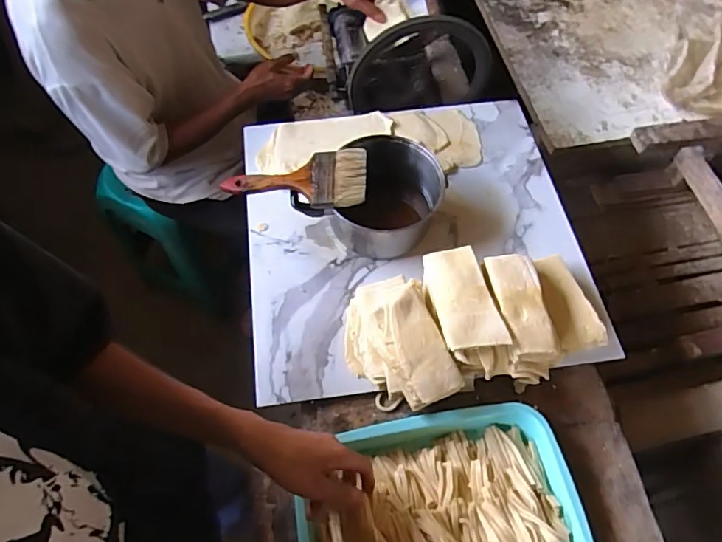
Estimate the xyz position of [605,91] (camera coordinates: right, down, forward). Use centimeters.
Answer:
(58.2, -42.7, 121.9)

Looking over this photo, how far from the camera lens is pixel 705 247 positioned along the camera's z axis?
122.5cm

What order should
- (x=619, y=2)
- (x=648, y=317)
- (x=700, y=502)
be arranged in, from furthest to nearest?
(x=619, y=2) → (x=648, y=317) → (x=700, y=502)

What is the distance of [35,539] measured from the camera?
287 mm

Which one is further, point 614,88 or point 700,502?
point 614,88

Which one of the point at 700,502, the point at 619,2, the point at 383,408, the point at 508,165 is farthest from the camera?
the point at 619,2

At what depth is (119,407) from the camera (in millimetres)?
448

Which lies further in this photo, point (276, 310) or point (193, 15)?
point (193, 15)

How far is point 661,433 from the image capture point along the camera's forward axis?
92.4 cm

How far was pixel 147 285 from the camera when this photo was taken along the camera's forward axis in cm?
143.4

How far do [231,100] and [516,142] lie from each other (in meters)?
0.513

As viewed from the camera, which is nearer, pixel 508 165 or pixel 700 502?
pixel 508 165

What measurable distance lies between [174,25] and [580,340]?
0.866m

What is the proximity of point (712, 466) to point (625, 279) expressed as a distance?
1.393 ft

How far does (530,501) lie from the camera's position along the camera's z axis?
0.574 m

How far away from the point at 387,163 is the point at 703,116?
2.746ft

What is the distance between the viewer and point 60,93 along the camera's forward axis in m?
0.773

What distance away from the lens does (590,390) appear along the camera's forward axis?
26.43 inches

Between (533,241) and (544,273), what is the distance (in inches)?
3.43

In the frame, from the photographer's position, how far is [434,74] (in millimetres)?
909

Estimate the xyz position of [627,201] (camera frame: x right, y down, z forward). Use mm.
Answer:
(647, -168, 1244)

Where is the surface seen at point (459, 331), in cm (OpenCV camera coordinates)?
(11.3, 7.0, 58.7)

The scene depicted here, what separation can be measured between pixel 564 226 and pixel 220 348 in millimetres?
1055
